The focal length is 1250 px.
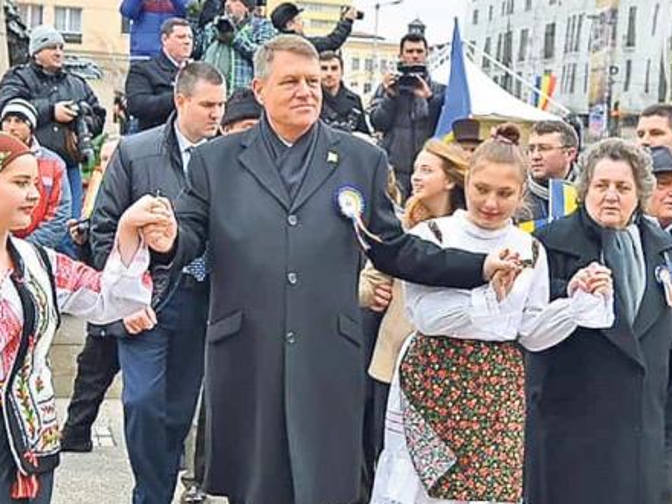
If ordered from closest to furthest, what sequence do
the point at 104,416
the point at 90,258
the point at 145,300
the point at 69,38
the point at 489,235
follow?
the point at 145,300
the point at 489,235
the point at 90,258
the point at 104,416
the point at 69,38

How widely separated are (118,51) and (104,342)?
54.0 meters

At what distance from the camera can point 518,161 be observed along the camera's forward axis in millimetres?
4448

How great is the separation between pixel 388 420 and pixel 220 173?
1181 millimetres

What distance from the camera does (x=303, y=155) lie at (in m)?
4.24

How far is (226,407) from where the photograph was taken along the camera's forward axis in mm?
4113

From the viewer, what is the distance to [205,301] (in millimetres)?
5982

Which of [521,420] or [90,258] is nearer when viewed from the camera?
[521,420]

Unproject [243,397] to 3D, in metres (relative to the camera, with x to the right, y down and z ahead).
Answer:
(-0.30, 0.48, 4.08)

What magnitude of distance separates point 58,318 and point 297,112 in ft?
3.65

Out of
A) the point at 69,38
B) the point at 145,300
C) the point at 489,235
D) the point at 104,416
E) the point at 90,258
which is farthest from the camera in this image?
the point at 69,38

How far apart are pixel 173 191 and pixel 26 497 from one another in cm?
255

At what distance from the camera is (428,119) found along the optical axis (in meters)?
10.6

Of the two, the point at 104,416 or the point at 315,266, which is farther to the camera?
the point at 104,416

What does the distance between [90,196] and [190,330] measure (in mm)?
2368

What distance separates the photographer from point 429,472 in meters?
4.41

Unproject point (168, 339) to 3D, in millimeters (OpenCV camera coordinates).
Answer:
(-795, 417, 5930)

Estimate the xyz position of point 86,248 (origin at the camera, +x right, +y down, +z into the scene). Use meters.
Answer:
(-1.22, -0.02, 6.07)

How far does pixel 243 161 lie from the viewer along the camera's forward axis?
166 inches

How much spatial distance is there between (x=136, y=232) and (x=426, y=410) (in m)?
1.36

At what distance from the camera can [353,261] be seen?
167 inches

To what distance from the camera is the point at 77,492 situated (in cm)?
662

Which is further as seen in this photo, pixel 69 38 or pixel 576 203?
pixel 69 38
